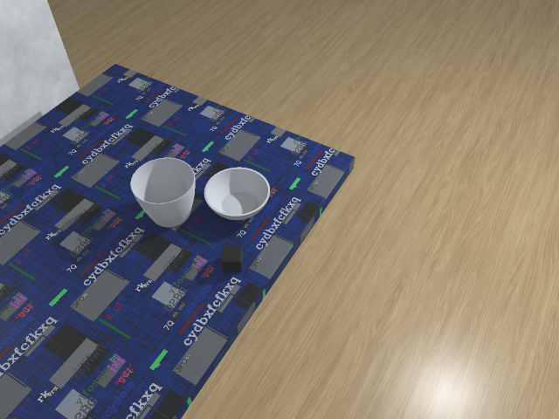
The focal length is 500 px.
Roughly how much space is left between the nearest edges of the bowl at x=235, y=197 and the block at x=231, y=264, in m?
0.05 m
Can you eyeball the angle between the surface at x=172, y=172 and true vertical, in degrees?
11°
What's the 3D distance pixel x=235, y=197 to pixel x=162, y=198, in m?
0.11 m
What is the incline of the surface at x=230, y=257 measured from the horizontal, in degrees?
2°
